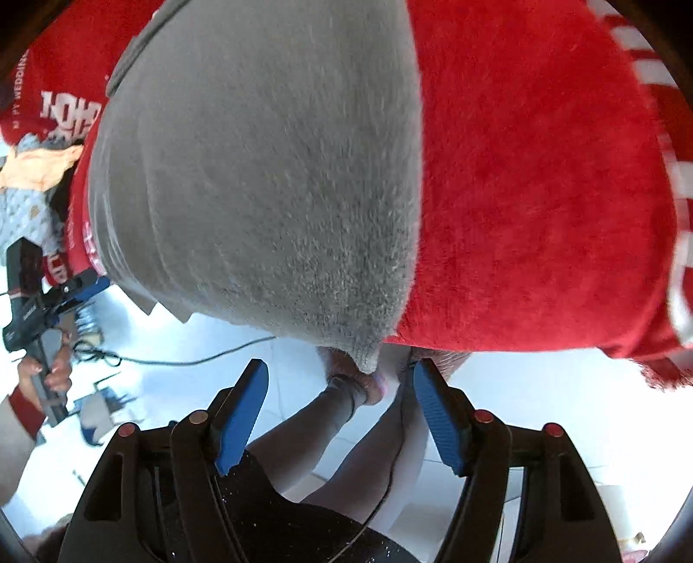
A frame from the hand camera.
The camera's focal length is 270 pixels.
[INFO] the spot at column 135, row 143 depth (from camera) (centimetres): 12.5
[INFO] the spot at column 257, row 77 observed depth (centimetres): 8.2
[INFO] proximity winner the spot at column 484, row 474 vs the spot at column 201, row 161: spot at column 484, row 474
[INFO] the spot at column 342, row 88 range from camera (centimetres): 7.4
[INFO] the spot at column 155, row 439 rearward offset from the spot at column 471, row 503 (centimetres): 2.3
[INFO] est. distance the spot at column 471, row 503 to the spot at column 135, row 143 (centimetres): 25.0
